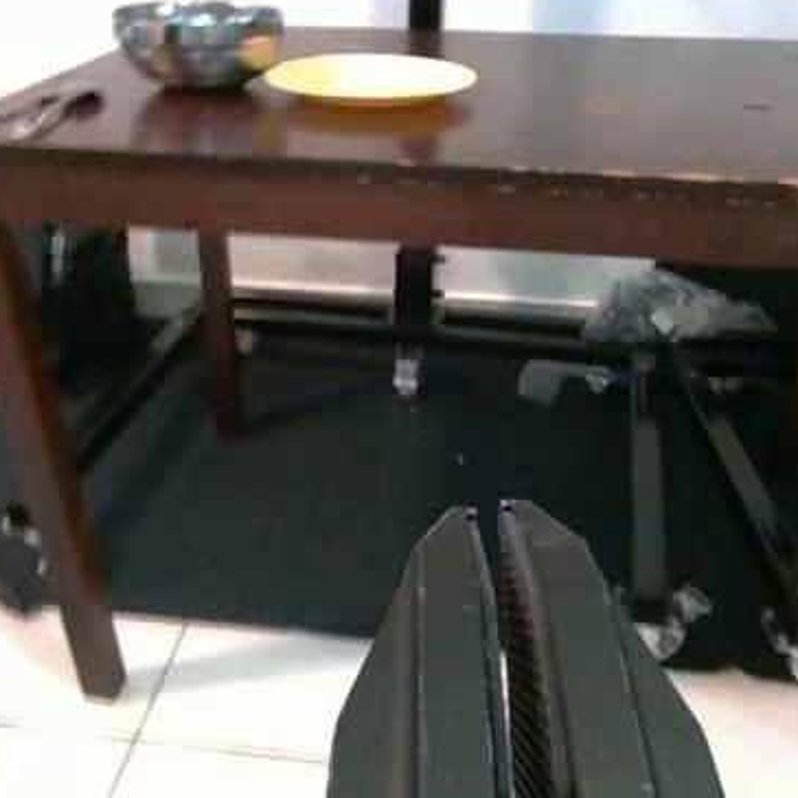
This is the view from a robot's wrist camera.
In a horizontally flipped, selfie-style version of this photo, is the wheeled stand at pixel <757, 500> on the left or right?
left
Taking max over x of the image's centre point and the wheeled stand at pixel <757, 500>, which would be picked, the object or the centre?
the object
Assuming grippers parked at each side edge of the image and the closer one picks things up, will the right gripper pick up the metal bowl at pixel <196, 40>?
no
